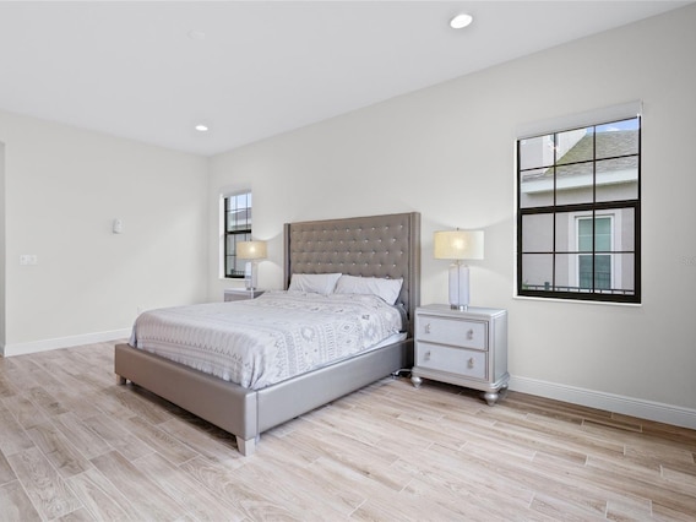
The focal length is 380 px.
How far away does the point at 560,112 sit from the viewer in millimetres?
3053

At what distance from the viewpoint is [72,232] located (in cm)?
463

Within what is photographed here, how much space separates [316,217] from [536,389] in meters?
2.92

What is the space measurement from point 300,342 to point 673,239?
8.49 ft

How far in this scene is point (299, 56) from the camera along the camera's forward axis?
3116mm

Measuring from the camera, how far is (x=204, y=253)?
621 centimetres

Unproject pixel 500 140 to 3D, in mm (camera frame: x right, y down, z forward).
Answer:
(1303, -1038, 3306)

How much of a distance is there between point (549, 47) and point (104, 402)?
4.48 meters

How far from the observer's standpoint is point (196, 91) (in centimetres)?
372

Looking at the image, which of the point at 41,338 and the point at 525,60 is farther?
the point at 41,338

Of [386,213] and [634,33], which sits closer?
[634,33]

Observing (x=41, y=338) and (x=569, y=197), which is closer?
(x=569, y=197)

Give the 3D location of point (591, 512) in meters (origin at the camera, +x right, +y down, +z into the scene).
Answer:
(1.07, 1.12, 1.72)

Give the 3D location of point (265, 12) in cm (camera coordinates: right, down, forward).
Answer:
(-57, -169, 255)

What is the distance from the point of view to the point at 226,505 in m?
1.71

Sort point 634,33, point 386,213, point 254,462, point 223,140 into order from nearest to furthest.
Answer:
1. point 254,462
2. point 634,33
3. point 386,213
4. point 223,140

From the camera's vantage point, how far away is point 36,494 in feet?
5.71

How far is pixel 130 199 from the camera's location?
5.20 meters

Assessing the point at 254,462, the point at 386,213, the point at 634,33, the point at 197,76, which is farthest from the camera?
the point at 386,213

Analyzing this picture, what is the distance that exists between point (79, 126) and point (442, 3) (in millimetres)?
4533

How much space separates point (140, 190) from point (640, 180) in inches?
223

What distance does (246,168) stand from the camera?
5.53 metres

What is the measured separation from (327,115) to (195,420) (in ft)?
11.4
